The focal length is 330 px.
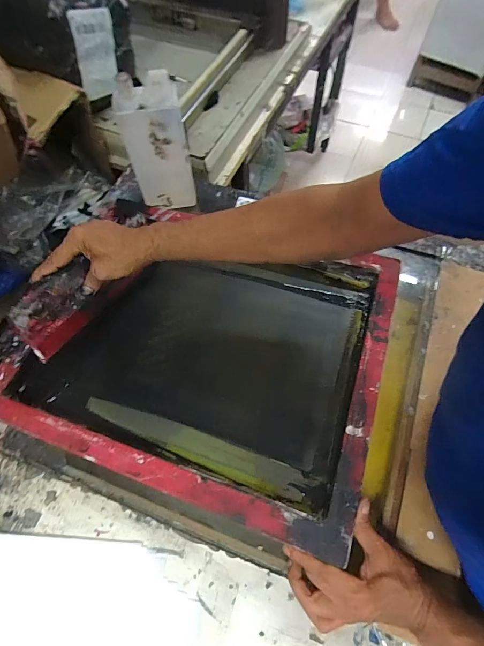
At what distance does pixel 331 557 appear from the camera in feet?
1.15

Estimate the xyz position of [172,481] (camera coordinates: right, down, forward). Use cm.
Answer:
(-8.3, 18.7, 39.4)

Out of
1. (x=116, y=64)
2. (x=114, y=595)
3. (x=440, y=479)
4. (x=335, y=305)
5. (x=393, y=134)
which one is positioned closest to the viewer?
(x=440, y=479)

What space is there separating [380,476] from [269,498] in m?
0.19

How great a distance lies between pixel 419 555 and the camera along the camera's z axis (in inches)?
16.01

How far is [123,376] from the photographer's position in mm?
483

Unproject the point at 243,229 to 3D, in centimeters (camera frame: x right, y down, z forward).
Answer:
(0.2, -10.7, 38.2)

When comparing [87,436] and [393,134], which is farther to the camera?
[393,134]

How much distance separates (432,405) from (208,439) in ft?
1.05

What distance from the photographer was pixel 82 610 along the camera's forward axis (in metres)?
0.39

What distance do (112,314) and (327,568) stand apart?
42.3cm

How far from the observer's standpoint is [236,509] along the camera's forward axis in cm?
37.6

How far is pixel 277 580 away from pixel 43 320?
16.55 inches

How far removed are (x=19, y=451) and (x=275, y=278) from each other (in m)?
0.45

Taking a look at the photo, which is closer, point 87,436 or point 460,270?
point 87,436

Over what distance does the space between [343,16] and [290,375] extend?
139.1 centimetres

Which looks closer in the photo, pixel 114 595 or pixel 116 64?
pixel 114 595

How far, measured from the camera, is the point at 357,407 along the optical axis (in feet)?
1.37

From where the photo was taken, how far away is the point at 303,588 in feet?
1.21

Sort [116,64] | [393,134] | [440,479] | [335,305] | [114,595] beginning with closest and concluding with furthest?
[440,479], [114,595], [335,305], [116,64], [393,134]

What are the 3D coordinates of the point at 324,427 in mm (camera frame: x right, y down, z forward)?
(107, 136, 436)

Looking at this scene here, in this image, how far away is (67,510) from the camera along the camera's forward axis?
1.422 feet

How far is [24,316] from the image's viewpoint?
377 mm
